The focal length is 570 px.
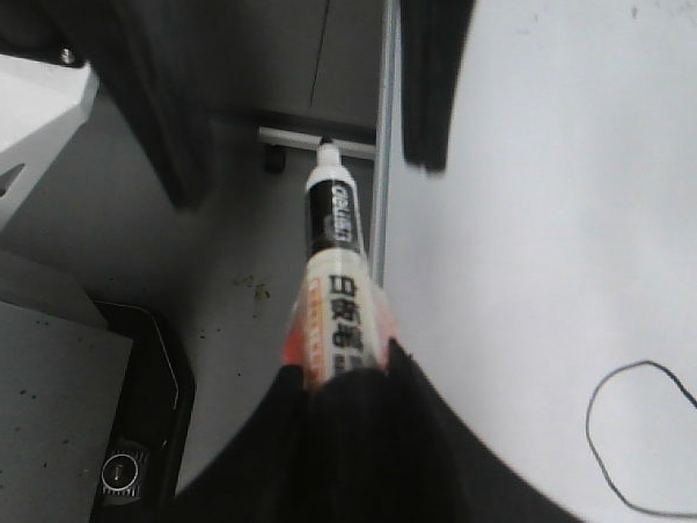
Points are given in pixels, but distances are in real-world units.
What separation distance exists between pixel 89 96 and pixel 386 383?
37.1cm

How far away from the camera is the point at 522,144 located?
0.40 m

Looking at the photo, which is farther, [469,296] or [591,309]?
[469,296]

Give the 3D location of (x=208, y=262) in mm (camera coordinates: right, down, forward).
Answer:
(-290, 2, 1182)

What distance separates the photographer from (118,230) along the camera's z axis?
1163 mm

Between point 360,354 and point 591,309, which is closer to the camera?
point 360,354

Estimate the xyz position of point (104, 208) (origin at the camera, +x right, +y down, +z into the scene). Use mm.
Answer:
(-501, -110, 1171)

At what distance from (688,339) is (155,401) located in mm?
864

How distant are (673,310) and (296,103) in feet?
3.32

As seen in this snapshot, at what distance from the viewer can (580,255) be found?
1.118 ft

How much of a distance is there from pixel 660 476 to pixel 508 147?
0.34 meters

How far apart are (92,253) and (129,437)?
0.41 metres

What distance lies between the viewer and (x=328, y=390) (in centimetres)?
11.3

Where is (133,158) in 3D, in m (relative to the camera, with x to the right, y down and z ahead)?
(-0.461, -0.221, 1.219)

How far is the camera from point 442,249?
16.87 inches

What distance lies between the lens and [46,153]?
410mm

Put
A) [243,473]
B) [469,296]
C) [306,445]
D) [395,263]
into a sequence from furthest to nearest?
1. [395,263]
2. [469,296]
3. [306,445]
4. [243,473]

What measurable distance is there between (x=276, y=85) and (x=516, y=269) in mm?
903

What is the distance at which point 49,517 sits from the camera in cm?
9.3

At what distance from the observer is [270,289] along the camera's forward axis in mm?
1188

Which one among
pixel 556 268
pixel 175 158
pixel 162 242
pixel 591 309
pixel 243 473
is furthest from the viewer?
pixel 162 242

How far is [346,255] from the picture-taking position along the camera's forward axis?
141mm

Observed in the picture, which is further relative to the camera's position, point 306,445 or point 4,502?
point 306,445
